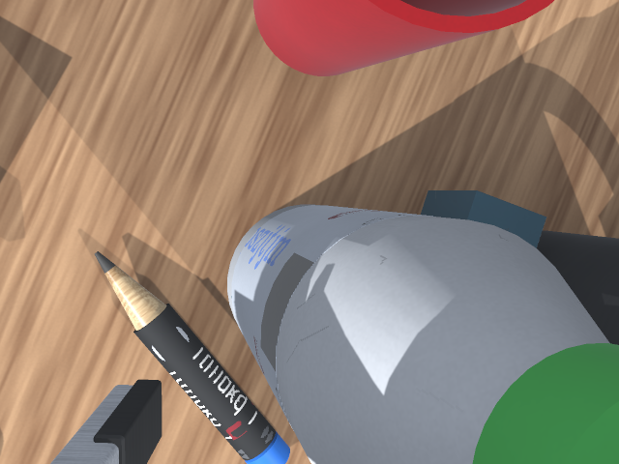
**Question:** Give me the range from the camera to the marker seen at (196, 371). Use cm. Digits only.
**Answer:** 19.9

**Question:** Please compute the straight-line distance between the bottle seen at (447, 344) and point (589, 124). Use cm. Digits only.
**Answer:** 19.0

**Question:** Is the bottle seen at (447, 344) farther from the camera than point (28, 392), or is it the other way around?
**Answer:** point (28, 392)

**Question:** What's the spatial distance between point (28, 392) and the marker seen at (196, 371) in cm? Digits only.
**Answer:** 5.4

